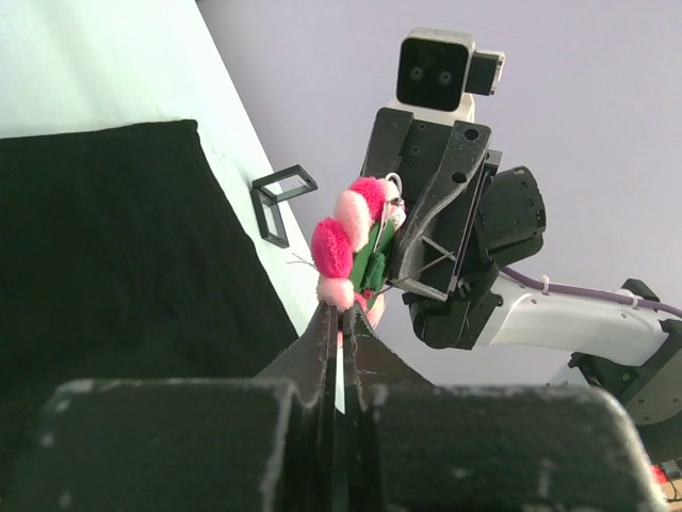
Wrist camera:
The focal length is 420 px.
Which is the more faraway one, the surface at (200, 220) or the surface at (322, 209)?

The surface at (322, 209)

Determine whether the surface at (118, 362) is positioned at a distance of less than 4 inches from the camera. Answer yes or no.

No

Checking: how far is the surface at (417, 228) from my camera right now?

Approximately 7.6 inches

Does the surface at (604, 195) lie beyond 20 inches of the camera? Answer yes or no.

Yes

